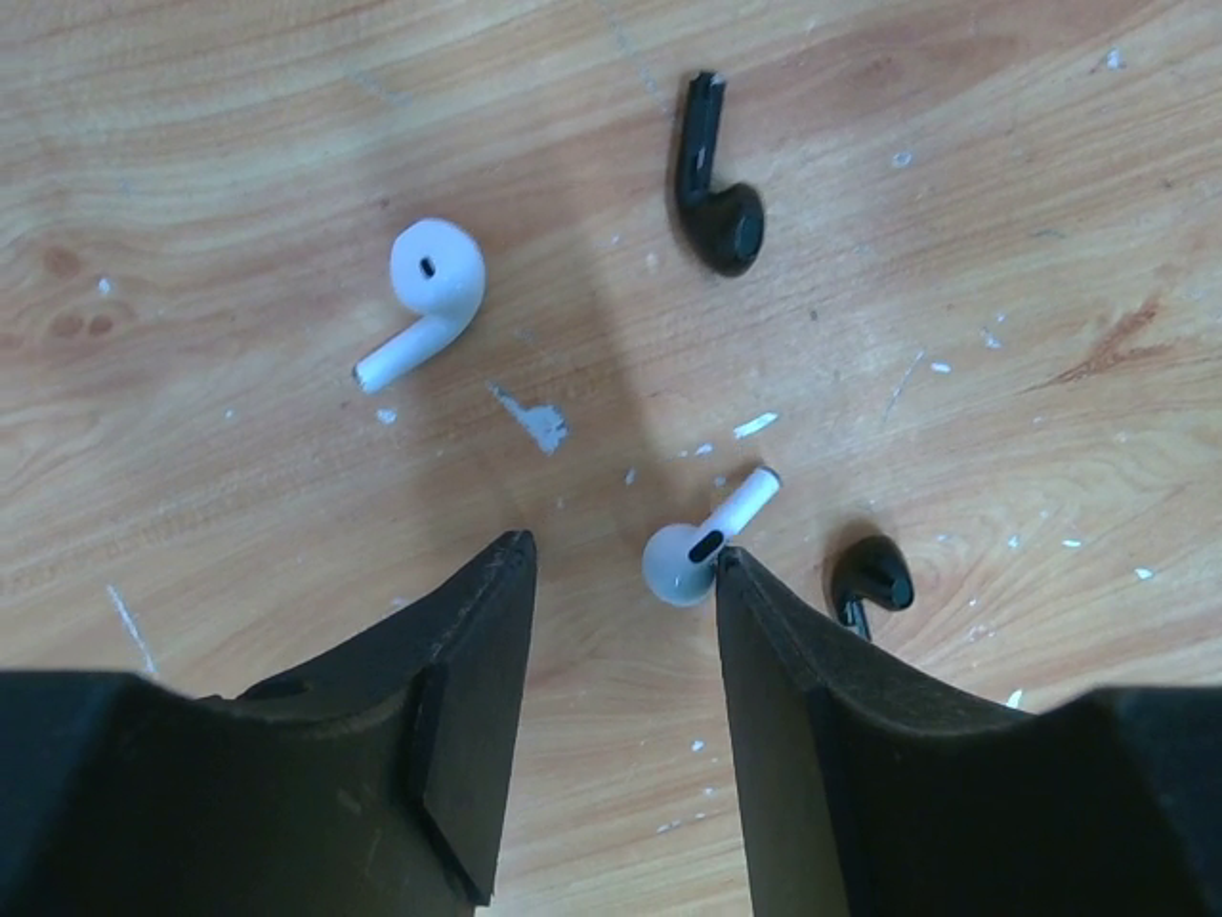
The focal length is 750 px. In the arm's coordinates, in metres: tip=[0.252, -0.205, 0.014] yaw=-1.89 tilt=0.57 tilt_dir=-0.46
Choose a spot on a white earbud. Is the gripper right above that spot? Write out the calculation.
White earbud: pixel (440, 276)
Spot straight below the gripper: (617, 549)
Offset right in the picture: about -0.031 m
Offset up in the picture: about 0.055 m
Picture right, in the arm's axes = (cos(yaw), sin(yaw)) = (cos(-1.89), sin(-1.89)) = (-0.314, -0.949)
Picture up, in the arm's axes = (-sin(yaw), cos(yaw)) = (0.949, -0.314)
Move = offset right * picture right + offset up * picture up = -0.031 * (-0.314, -0.949) + 0.055 * (0.949, -0.314) = (0.062, 0.012) m
Target = tip + move = (0.252, -0.205) + (0.062, 0.012) = (0.314, -0.193) m
Distance to move = sqrt(0.062^2 + 0.012^2) = 0.063 m
Lined up (within 0.02 m)? 0.063 >= 0.02, so no
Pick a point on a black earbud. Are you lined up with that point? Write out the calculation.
Black earbud: pixel (722, 220)
Spot straight below the gripper: (617, 549)
Offset right in the picture: about 0.015 m
Offset up in the picture: about 0.064 m
Picture right, in the arm's axes = (cos(yaw), sin(yaw)) = (cos(-1.89), sin(-1.89)) = (-0.314, -0.949)
Picture up, in the arm's axes = (-sin(yaw), cos(yaw)) = (0.949, -0.314)
Move = offset right * picture right + offset up * picture up = 0.015 * (-0.314, -0.949) + 0.064 * (0.949, -0.314) = (0.056, -0.034) m
Target = tip + move = (0.252, -0.205) + (0.056, -0.034) = (0.308, -0.239) m
Distance to move = sqrt(0.056^2 + (-0.034)^2) = 0.066 m
Lined up (within 0.02 m)? 0.066 >= 0.02, so no
